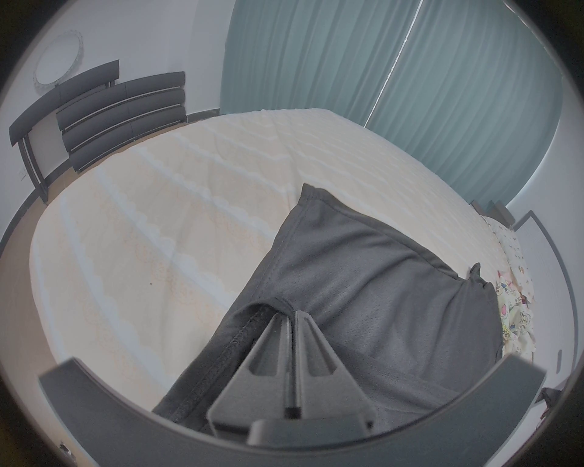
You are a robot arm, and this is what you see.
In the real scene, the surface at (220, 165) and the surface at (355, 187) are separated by 24 cm, point to point.
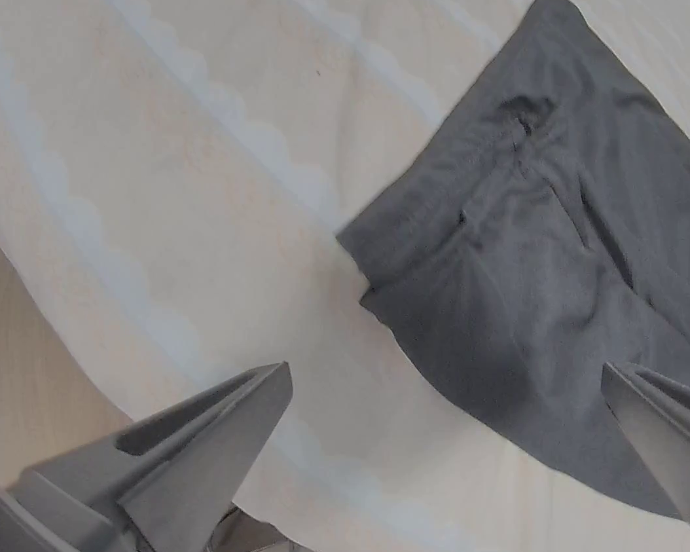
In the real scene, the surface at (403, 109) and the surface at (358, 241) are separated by 7 cm, point to point.
